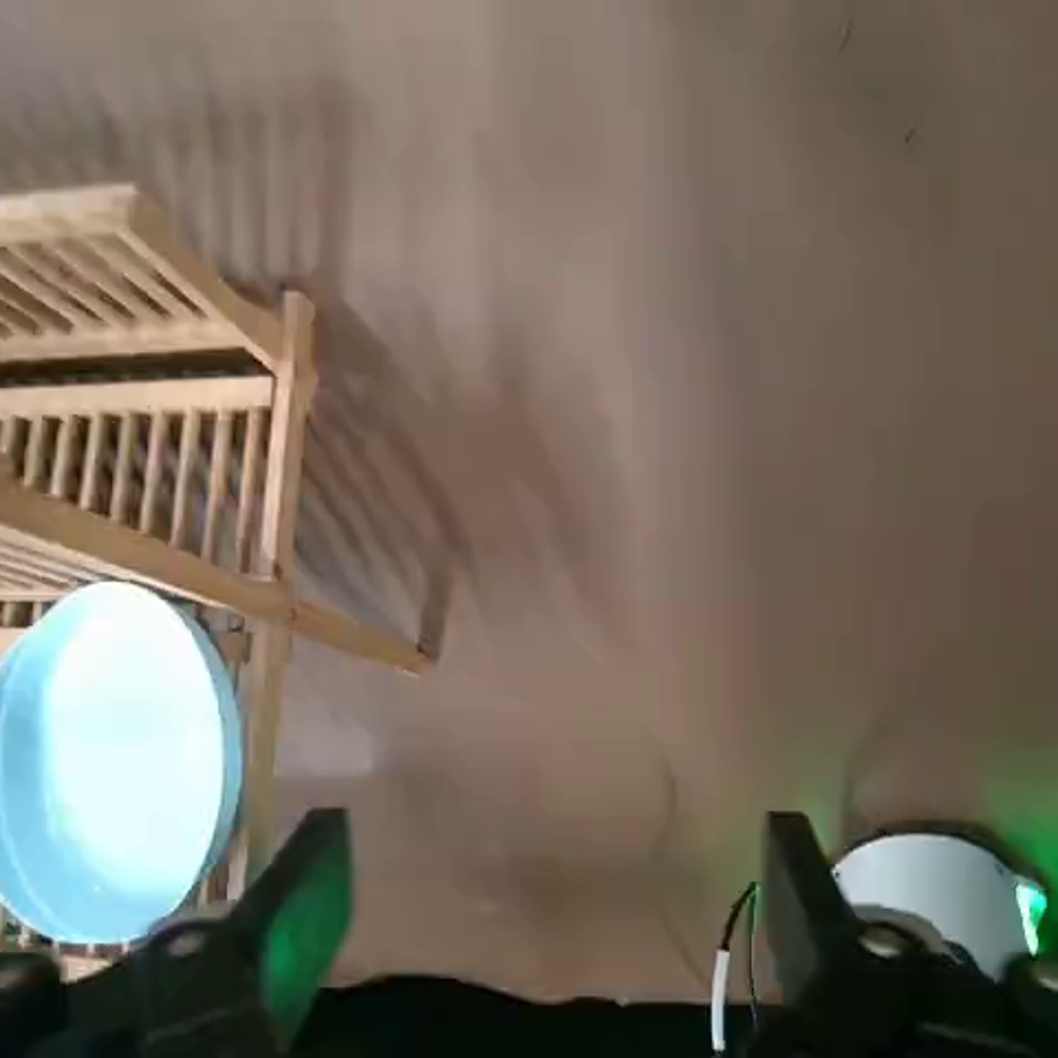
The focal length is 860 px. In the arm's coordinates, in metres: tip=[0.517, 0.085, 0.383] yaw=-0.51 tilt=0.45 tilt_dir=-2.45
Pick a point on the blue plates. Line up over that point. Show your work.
Blue plates: at (104, 759)
Going straight down, the gripper lands at: (713, 288)
Offset right in the picture ≈ -0.321 m
Offset up in the picture ≈ -0.232 m
Picture right, in the arm's axes = (cos(yaw), sin(yaw)) = (cos(-0.51), sin(-0.51)) = (0.873, -0.488)
Picture up, in the arm's axes = (-sin(yaw), cos(yaw)) = (0.488, 0.873)
Move = offset right × picture right + offset up × picture up = -0.321 × (0.873, -0.488) + (-0.232) × (0.488, 0.873) = (-0.393, -0.046) m
Target = tip + move = (0.517, 0.085) + (-0.393, -0.046) = (0.124, 0.039) m
Distance to move = √((-0.393)² + (-0.046)²) = 0.396 m
Lined up before moving (within 0.02 m)? 0.396 ≥ 0.02, so no
